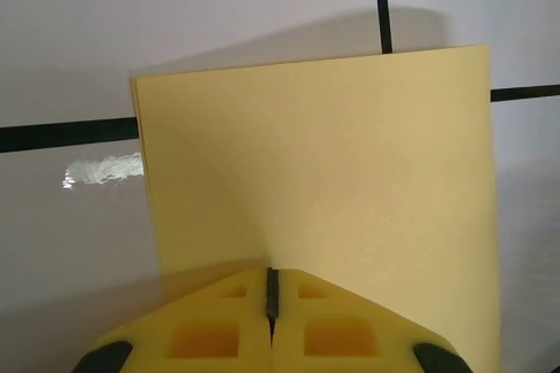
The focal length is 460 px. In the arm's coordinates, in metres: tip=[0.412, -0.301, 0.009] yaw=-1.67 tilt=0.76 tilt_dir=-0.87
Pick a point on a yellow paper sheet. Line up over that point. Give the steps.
Yellow paper sheet: at (344, 170)
Going straight down, the gripper lands at: (264, 288)
Gap right in the picture ≈ 0.021 m
Gap up in the picture ≈ 0.025 m
Picture right, in the arm's axes = (cos(yaw), sin(yaw)) = (cos(-1.67), sin(-1.67)) = (-0.099, -0.995)
Picture up, in the arm's axes = (-sin(yaw), cos(yaw)) = (0.995, -0.099)
Move = gap right × picture right + gap up × picture up = 0.021 × (-0.099, -0.995) + 0.025 × (0.995, -0.099) = (0.023, -0.023) m
New position = tip + move = (0.412, -0.301) + (0.023, -0.023) = (0.435, -0.324) m
Length of the move = √(0.023² + (-0.023)²) = 0.033 m
Lined up before moving (within 0.02 m)? 0.033 ≥ 0.02, so no
